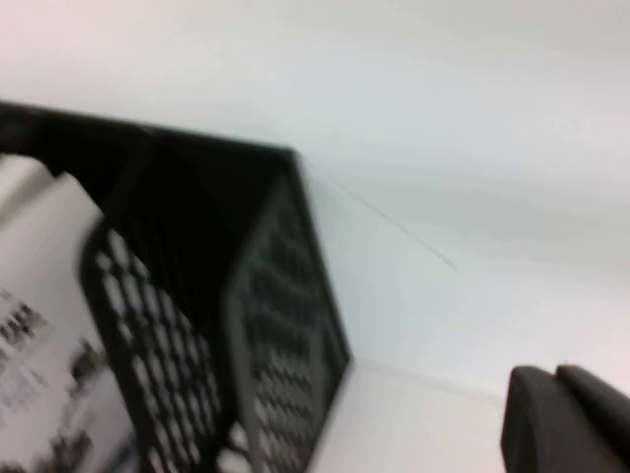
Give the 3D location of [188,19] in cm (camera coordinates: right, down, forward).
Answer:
(-5.6, -10.3, 26.9)

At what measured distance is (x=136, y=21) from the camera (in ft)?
0.934

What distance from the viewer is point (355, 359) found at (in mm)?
521

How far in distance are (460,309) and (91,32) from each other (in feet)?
0.863

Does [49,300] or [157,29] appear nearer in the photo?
[157,29]

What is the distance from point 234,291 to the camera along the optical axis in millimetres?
284

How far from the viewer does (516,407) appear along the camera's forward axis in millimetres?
112

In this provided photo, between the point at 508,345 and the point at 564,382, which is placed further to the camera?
the point at 508,345

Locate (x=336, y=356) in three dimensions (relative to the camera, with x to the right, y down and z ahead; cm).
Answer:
(1.8, 8.4, 47.2)

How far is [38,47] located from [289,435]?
281 mm

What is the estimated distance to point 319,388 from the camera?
44.8 centimetres

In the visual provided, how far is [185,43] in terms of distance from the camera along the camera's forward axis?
283 mm

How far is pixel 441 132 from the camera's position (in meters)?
0.257

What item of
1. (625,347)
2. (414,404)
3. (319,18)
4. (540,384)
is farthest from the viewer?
(414,404)

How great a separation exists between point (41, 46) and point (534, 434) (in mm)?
331

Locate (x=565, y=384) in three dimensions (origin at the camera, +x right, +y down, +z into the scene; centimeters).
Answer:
(4.4, 2.4, 10.5)

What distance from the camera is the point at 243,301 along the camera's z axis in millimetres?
296

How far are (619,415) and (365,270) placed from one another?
289 millimetres

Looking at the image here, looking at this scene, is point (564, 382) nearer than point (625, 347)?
Yes

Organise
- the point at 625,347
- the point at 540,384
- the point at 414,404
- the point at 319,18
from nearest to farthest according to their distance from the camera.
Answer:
the point at 540,384, the point at 319,18, the point at 625,347, the point at 414,404

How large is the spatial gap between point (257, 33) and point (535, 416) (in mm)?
210

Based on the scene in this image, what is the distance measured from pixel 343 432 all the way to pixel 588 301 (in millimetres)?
244

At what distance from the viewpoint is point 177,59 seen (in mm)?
294
